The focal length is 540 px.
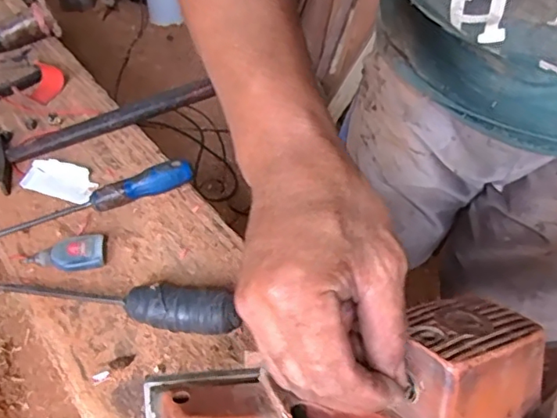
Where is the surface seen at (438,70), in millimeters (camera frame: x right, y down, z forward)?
(149, -130, 539)

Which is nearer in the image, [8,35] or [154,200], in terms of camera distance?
[154,200]

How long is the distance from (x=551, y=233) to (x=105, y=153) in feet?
1.561

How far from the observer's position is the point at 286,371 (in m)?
0.260

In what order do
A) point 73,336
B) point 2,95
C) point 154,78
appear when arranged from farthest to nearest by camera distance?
1. point 154,78
2. point 2,95
3. point 73,336

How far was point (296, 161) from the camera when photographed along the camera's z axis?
28.1 cm

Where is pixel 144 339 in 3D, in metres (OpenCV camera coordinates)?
(-0.114, 0.110, 0.444)

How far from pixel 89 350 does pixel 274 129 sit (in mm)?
261

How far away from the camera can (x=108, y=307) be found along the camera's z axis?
18.29 inches

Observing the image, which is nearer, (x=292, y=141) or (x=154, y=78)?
(x=292, y=141)

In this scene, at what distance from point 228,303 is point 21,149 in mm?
334

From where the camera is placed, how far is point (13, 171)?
573mm

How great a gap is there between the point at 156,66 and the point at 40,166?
1687 mm

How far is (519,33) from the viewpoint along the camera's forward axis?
37.7 cm

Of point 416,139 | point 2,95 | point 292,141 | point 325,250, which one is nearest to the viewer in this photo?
point 325,250

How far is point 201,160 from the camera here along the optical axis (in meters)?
1.715

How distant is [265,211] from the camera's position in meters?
0.279

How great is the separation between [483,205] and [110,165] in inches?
17.11

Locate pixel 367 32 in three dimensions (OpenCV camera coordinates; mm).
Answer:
(272, -550, 1771)

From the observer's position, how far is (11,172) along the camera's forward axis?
22.34 inches

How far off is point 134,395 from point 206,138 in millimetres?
1402

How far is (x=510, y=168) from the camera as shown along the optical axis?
21.72 inches

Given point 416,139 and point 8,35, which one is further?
point 8,35
